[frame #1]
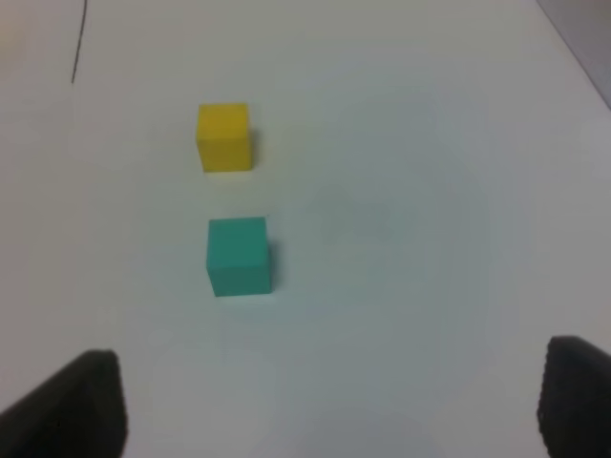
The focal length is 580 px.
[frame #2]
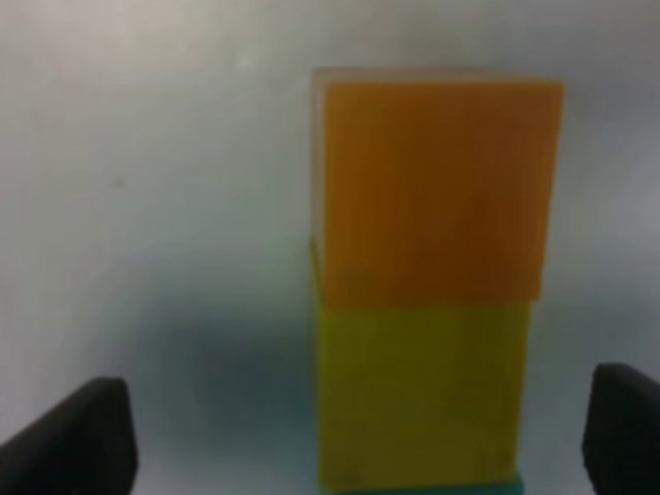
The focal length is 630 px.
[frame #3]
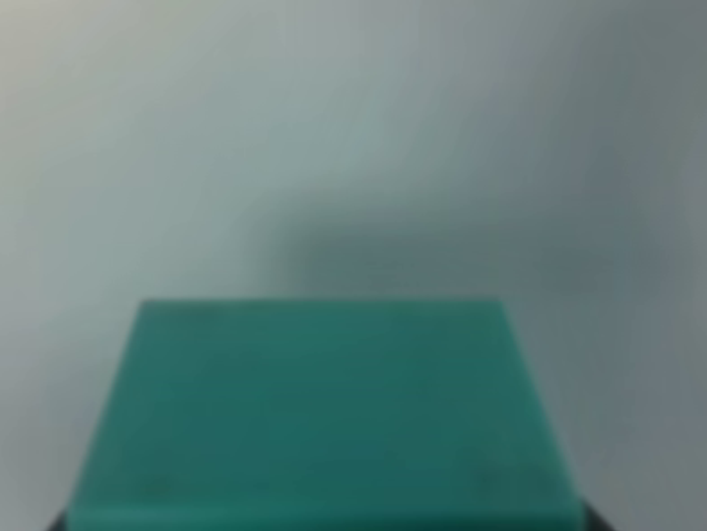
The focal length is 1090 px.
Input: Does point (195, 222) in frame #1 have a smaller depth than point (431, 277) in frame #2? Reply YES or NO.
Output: NO.
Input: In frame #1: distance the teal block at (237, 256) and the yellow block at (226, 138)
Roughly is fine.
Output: 12 cm.
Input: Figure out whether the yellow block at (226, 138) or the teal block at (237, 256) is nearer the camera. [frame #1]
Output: The teal block.
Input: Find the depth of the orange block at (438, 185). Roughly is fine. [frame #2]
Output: 11 cm.
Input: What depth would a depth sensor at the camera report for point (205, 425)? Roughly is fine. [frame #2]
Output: 17 cm.
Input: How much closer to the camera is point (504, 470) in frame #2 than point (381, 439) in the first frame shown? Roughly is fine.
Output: 21 cm.
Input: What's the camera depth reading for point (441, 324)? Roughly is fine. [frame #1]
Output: 39 cm.
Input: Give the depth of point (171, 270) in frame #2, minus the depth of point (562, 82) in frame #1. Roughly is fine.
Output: -39 cm.
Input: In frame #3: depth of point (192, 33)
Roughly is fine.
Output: 15 cm.
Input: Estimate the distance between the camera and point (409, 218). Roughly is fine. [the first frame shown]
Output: 45 cm.
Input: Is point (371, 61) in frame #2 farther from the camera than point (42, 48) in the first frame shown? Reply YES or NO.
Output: NO.
